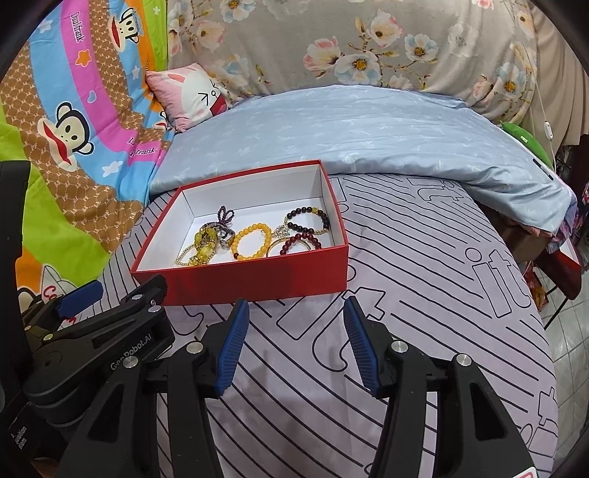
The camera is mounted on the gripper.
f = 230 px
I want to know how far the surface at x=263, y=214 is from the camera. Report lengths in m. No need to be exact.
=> 0.34 meters.
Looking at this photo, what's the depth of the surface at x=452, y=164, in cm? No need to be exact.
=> 34 centimeters.
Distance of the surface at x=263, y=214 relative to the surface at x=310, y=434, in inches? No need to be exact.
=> 11 inches.
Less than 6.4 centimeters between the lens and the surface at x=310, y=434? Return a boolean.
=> False
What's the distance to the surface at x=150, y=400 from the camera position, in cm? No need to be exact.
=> 5 centimeters.
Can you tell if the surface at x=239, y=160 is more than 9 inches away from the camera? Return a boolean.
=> True
